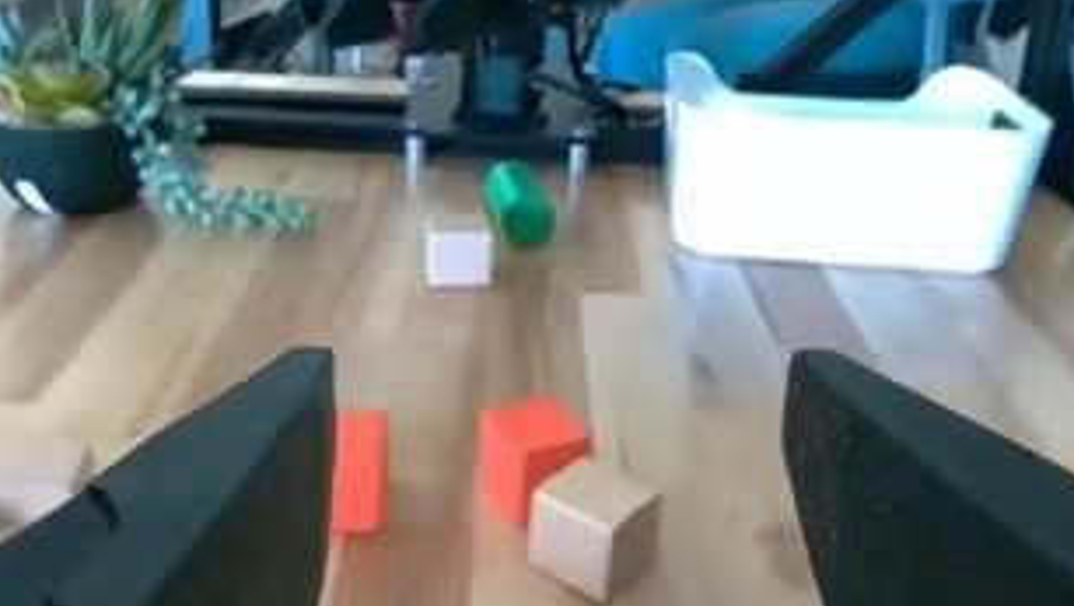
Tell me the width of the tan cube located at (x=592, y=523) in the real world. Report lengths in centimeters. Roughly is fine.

4 centimeters

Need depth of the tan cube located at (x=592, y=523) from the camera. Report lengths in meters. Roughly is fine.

0.35 meters

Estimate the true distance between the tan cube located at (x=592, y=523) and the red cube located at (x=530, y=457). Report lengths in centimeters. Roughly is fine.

4 centimeters

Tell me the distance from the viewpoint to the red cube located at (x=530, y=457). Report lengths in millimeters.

387 millimeters

